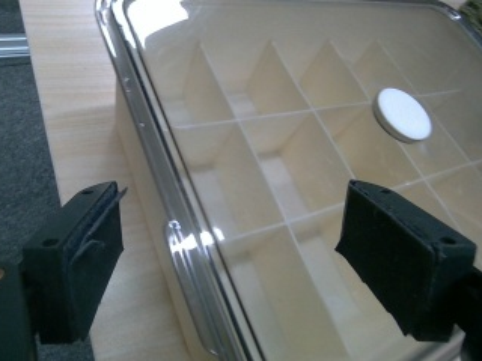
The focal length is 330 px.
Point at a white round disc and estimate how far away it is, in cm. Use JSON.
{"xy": [402, 115], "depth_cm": 17.9}
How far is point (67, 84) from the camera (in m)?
0.22
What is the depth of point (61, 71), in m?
0.23
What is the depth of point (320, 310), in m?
0.15
